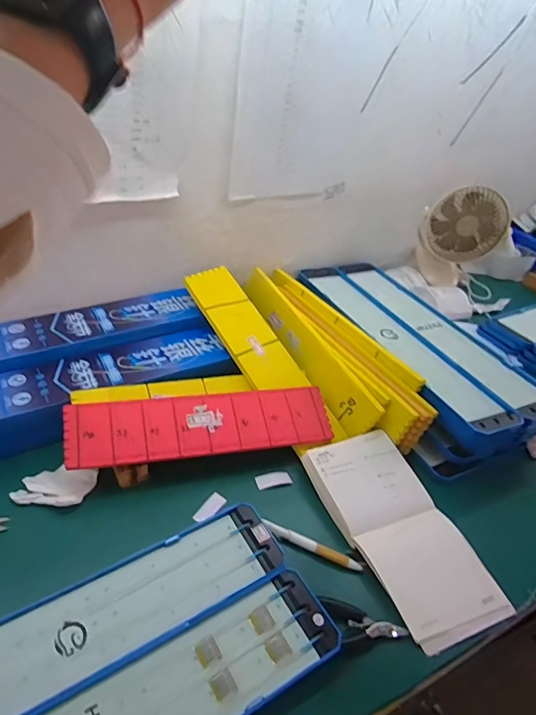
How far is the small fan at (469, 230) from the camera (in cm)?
95.2
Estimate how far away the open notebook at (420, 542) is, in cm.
53.9
